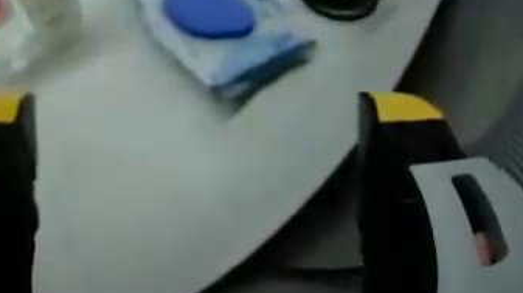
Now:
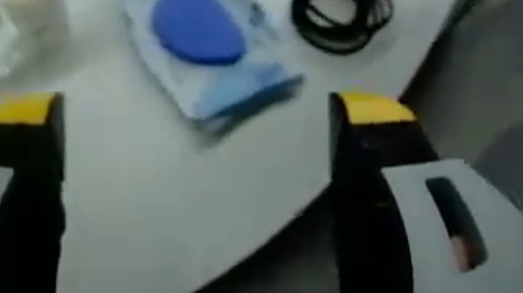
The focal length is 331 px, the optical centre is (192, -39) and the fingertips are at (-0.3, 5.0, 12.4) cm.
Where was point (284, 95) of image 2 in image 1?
[298, 61]
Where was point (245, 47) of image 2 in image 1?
[256, 20]
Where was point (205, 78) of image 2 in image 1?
[220, 50]
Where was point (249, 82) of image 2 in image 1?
[263, 51]
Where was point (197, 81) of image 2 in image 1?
[212, 53]
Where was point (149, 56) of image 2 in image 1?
[163, 35]
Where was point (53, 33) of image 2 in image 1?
[67, 22]
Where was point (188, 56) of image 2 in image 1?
[201, 32]
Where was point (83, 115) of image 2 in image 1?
[97, 99]
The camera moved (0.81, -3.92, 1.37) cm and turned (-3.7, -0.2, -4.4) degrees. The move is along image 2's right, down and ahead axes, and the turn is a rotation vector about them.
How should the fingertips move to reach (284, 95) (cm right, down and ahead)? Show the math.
In image 1: (298, 61)
Lens distortion: too large to triangulate
Estimated depth ≈ 26.8 cm
Right of the camera ≈ 8.2 cm
Down from the camera ≈ 12.0 cm
Offset = (right, down, depth) − fingertips = (8.2, 12.0, 26.8) − (-0.3, 5.0, 12.4) = (8.5, 7.0, 14.4) cm
Between the fingers? no
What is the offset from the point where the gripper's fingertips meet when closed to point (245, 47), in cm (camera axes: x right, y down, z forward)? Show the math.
In image 1: (256, 20)
Lens distortion: small
Without the rotation = (256, 20) rotated by (3.7, 0.2, 4.4) degrees = (253, 3)
Parallax in y = 3 − 47 = -44 px
Pixels from centre = 3 − (-39) = 42 px
Depth = (focal length × move down − pixels from centre × move ahead) ÷ parallax = (331 × (-3.92) − 42 × 1.37) ÷ (-44) = (-1297.52 − 57.54) ÷ (-44) = -1355.06 ÷ (-44) = 30.8 cm
Right of the camera ≈ 5.2 cm
Down from the camera ≈ 8.3 cm
Offset = (right, down, depth) − fingertips = (5.2, 8.3, 30.8) − (-0.3, 5.0, 12.4) = (5.5, 3.3, 18.4) cm
Between the fingers? no
